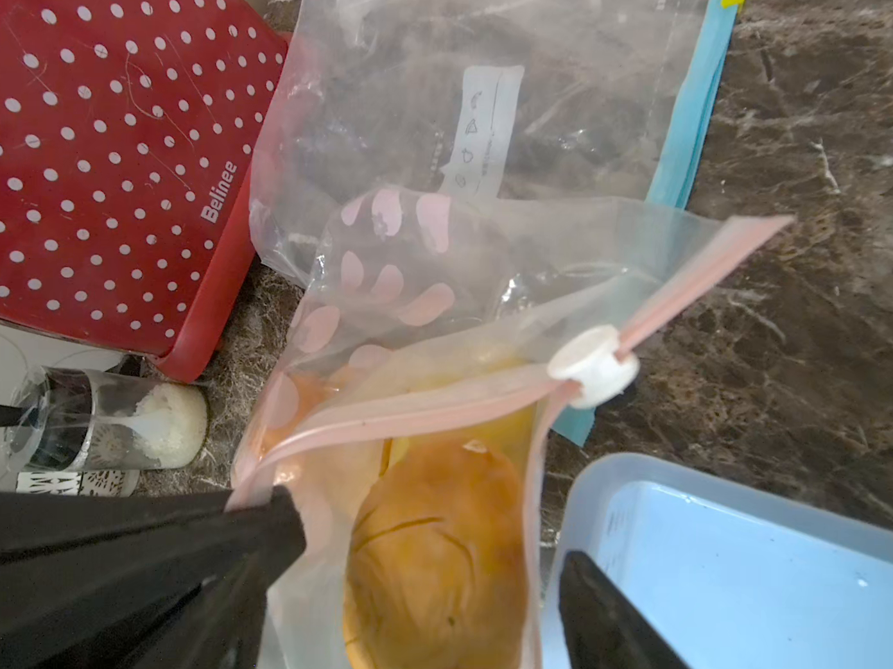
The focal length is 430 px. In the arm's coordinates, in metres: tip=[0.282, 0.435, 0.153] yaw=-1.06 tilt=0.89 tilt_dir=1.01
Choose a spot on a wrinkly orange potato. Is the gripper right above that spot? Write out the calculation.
Wrinkly orange potato: at (435, 589)
Where the gripper would land: (421, 574)
Gap right in the picture ≈ 0.003 m
Gap up in the picture ≈ -0.003 m
Picture right, in the arm's axes = (cos(yaw), sin(yaw)) = (cos(-1.06), sin(-1.06)) = (0.489, -0.872)
Picture up, in the arm's axes = (-sin(yaw), cos(yaw)) = (0.872, 0.489)
Move = gap right × picture right + gap up × picture up = 0.003 × (0.489, -0.872) + (-0.003) × (0.872, 0.489) = (-0.001, -0.004) m
Target = tip + move = (0.282, 0.435) + (-0.001, -0.004) = (0.281, 0.431) m
Distance to move = √((-0.001)² + (-0.004)²) = 0.004 m
Lined up (within 0.02 m)? 0.004 < 0.02, so yes
